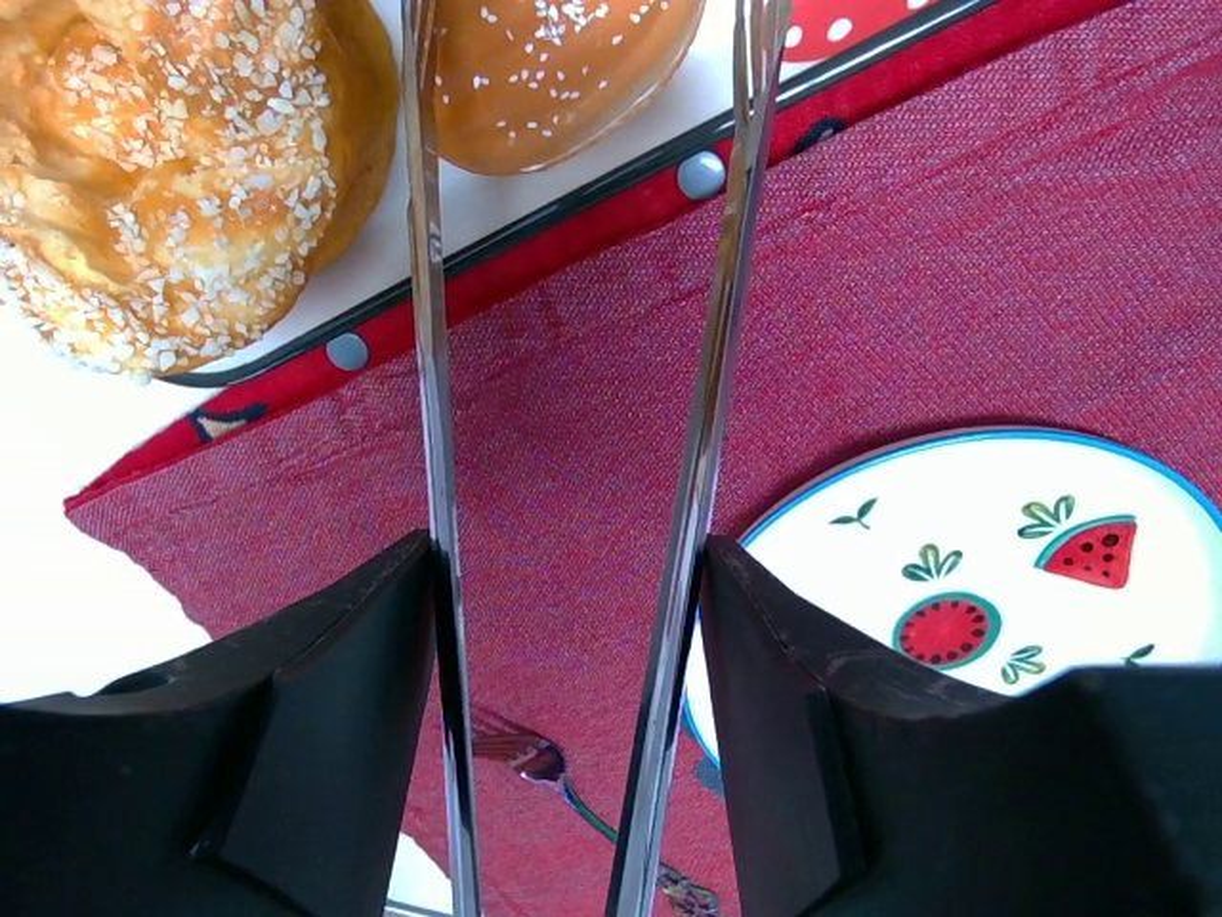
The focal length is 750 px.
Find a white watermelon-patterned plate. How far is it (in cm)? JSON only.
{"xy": [1012, 558], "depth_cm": 27.5}
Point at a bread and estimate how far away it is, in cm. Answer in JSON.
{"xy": [541, 77], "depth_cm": 16.6}
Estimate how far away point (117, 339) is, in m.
0.166
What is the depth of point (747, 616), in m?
0.102
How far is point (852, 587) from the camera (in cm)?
28.5
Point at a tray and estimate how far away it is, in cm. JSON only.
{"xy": [489, 214], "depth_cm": 22.2}
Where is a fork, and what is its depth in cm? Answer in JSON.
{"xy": [499, 740], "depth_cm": 33.7}
